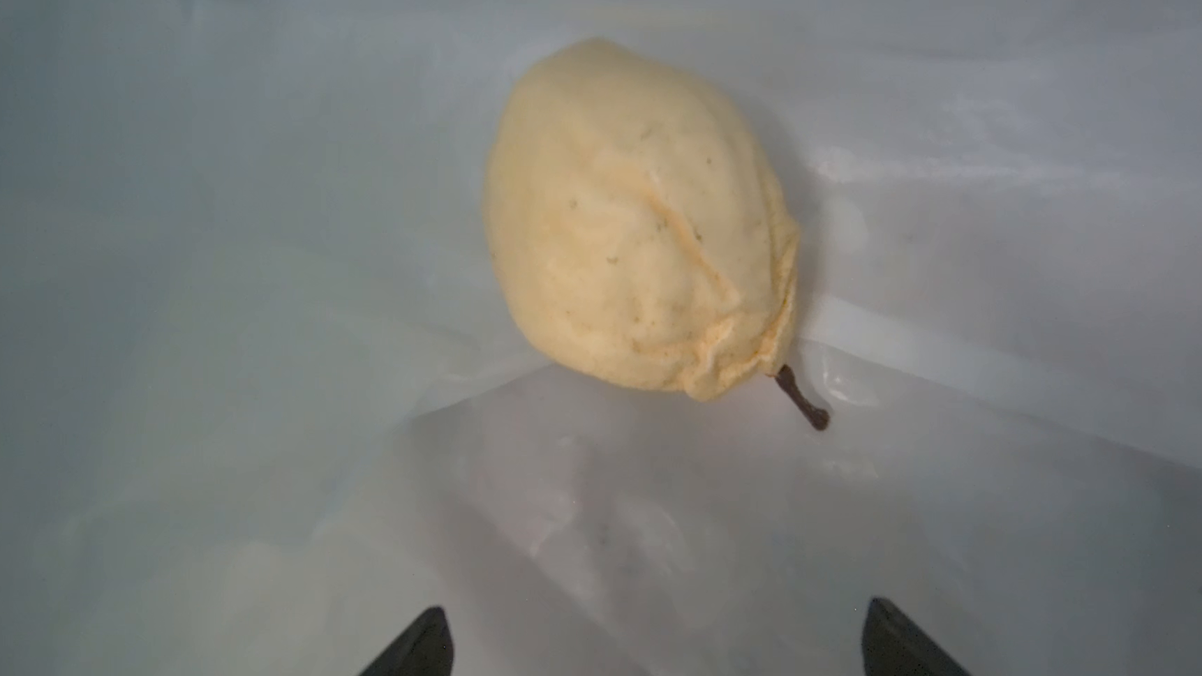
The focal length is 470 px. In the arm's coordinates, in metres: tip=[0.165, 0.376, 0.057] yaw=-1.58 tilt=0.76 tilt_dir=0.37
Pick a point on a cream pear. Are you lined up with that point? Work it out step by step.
Cream pear: at (639, 224)
Where the gripper would land if lowered vertically: (693, 579)
Gap right in the picture: about 0.005 m (as if seen from straight overhead; perspective puts the point's pixel left of the landing spot)
Gap up in the picture: about 0.073 m
Picture right, in the arm's axes = (cos(yaw), sin(yaw)) = (cos(-1.58), sin(-1.58)) = (-0.009, -1.000)
Picture up, in the arm's axes = (-sin(yaw), cos(yaw)) = (1.000, -0.009)
Move = gap right * picture right + gap up * picture up = 0.005 * (-0.009, -1.000) + 0.073 * (1.000, -0.009) = (0.073, -0.006) m
Goal = tip + move = (0.165, 0.376) + (0.073, -0.006) = (0.238, 0.370) m
Distance to move = sqrt(0.073^2 + (-0.006)^2) = 0.073 m
Lined up (within 0.02 m)? 0.073 >= 0.02, so no
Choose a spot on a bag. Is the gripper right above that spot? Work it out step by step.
Bag: at (186, 284)
Where the gripper would land if lowered vertically: (693, 579)
Gap right in the picture: about -0.255 m
Gap up in the picture: about 0.114 m
Picture right, in the arm's axes = (cos(yaw), sin(yaw)) = (cos(-1.58), sin(-1.58)) = (-0.009, -1.000)
Picture up, in the arm's axes = (-sin(yaw), cos(yaw)) = (1.000, -0.009)
Move = gap right * picture right + gap up * picture up = -0.255 * (-0.009, -1.000) + 0.114 * (1.000, -0.009) = (0.116, 0.254) m
Goal = tip + move = (0.165, 0.376) + (0.116, 0.254) = (0.281, 0.630) m
Distance to move = sqrt(0.116^2 + 0.254^2) = 0.279 m
Lined up (within 0.02 m)? 0.279 >= 0.02, so no
